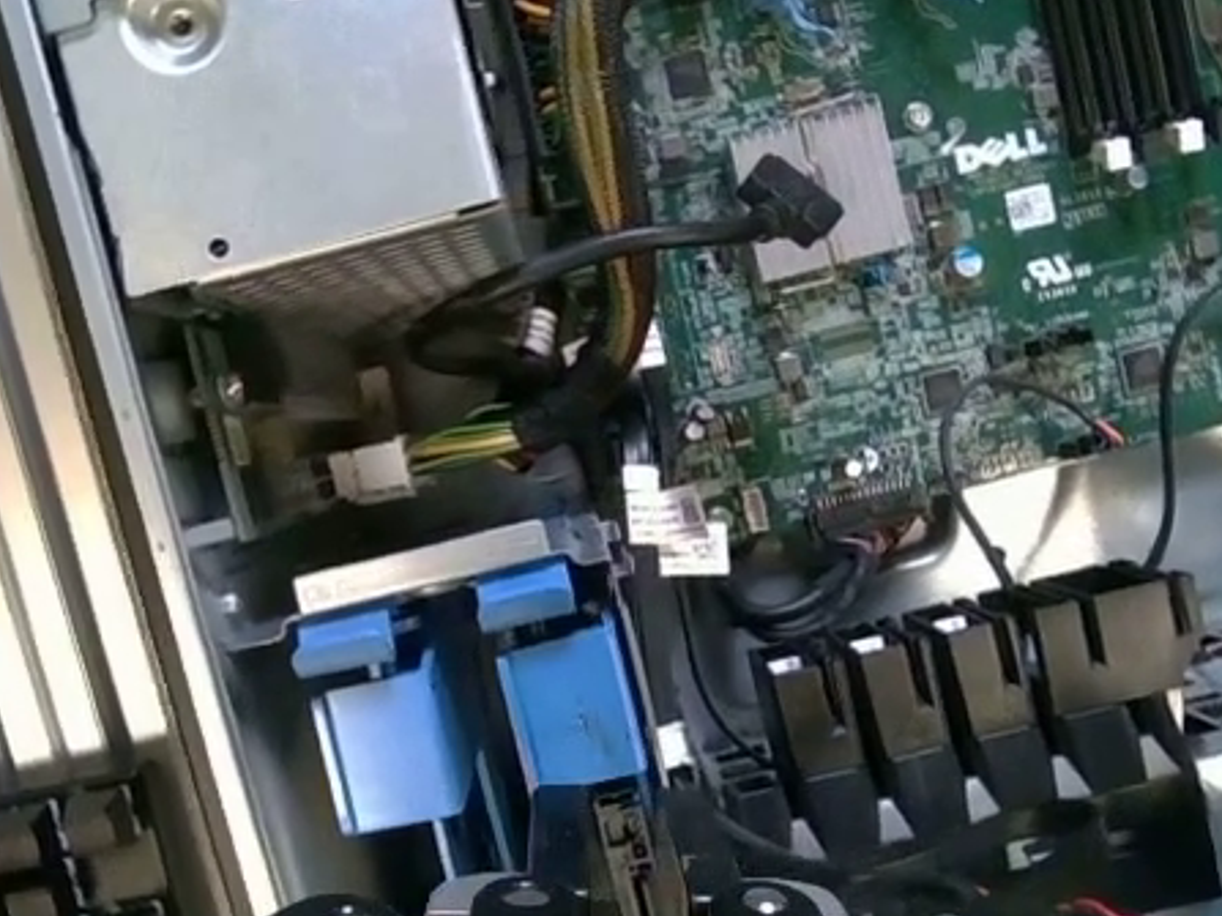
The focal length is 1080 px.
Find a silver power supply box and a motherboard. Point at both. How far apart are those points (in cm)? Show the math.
Silver power supply box: at (255, 31), depth ~ 16.7 cm
Motherboard: at (1081, 83), depth ~ 30.5 cm
Difference in the image plane ~ 20.5 cm
Depth difference = 30.5 - 16.7 = 13.8 cm
Straight-line distance = sqrt(difference in the image plane**2 + depth difference**2) = sqrt(20.5**2 + 13.8**2) = 24.7 cm
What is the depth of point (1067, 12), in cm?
30.3
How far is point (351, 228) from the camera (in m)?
0.170
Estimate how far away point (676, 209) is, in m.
0.315
